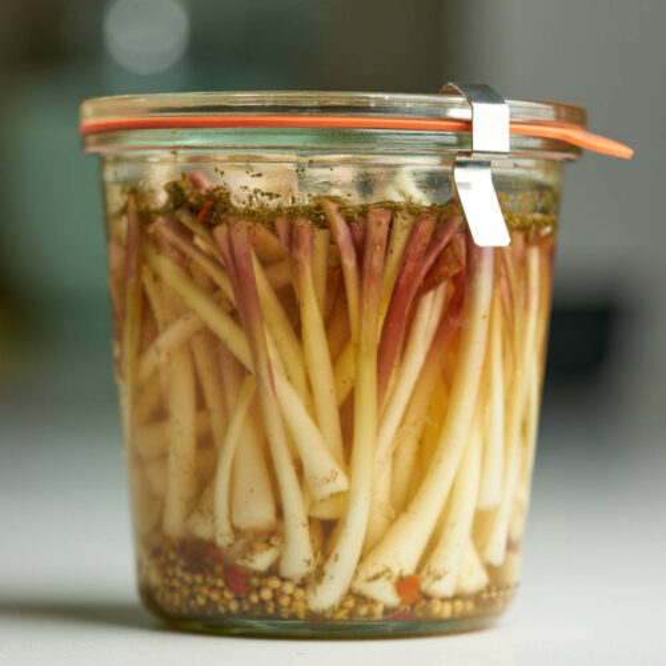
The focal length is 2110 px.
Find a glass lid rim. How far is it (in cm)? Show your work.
Pixel: (316, 107)
Edges: (80, 107), (584, 111)
Size in pixels = √((584 - 80)² + (111 - 107)²) = 504 px
True size ≈ 10.4 cm
Distance = focal length · true size / size in pixels = 2110 · 10.4 / 504 = 43.5 cm
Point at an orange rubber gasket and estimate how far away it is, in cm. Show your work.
Pixel: (358, 123)
Edges: (83, 123), (630, 151)
Size in pixels = √((630 - 83)² + (151 - 123)²) = 548 px
True size ≈ 11.8 cm
Distance = focal length · true size / size in pixels = 2110 · 11.8 / 548 = 45.4 cm
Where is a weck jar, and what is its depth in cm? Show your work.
Pixel: (329, 352)
Edges: (317, 92), (337, 636)
Size in pixels = √((337 - 317)² + (636 - 92)²) = 544 px
True size ≈ 11.5 cm
Distance = focal length · true size / size in pixels = 2110 · 11.5 / 544 = 44.6 cm
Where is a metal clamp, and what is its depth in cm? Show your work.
Pixel: (480, 163)
Edges: (480, 84), (484, 247)
Size in pixels = √((484 - 480)² + (247 - 84)²) = 163 px
True size ≈ 3.4 cm
Distance = focal length · true size / size in pixels = 2110 · 3.4 / 163 = 44.0 cm
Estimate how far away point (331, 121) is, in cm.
43.2
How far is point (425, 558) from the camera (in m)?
0.448
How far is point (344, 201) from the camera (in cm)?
44.0
